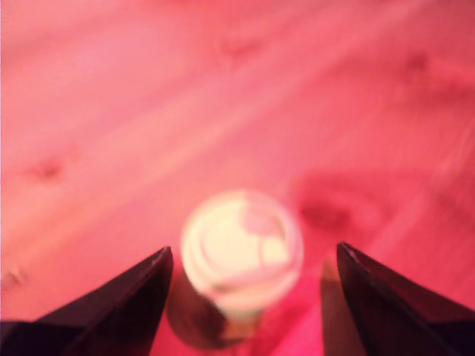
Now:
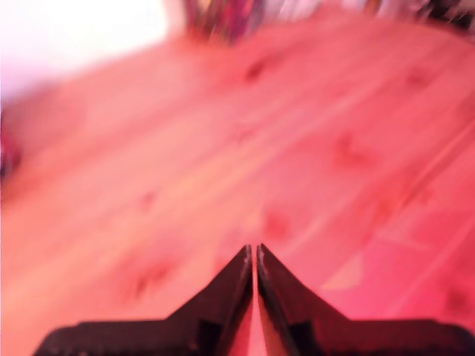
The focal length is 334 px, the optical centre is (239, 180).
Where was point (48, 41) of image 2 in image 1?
out of view
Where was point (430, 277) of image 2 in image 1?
out of view
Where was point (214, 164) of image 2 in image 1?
[188, 102]
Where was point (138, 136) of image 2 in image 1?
[44, 56]
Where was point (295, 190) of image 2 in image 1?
[350, 148]
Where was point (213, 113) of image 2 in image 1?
[182, 21]
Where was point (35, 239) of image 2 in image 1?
out of view
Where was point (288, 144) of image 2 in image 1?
[320, 68]
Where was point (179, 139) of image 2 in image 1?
[120, 60]
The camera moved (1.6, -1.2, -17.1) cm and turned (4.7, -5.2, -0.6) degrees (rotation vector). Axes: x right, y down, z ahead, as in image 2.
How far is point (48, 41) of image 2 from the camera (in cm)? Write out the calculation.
Same point in image 1: out of view, so can't triangulate
Depth ~ 49.3 cm
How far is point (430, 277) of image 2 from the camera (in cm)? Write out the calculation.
Same point in image 1: out of view, so can't triangulate
Depth ~ 27.0 cm
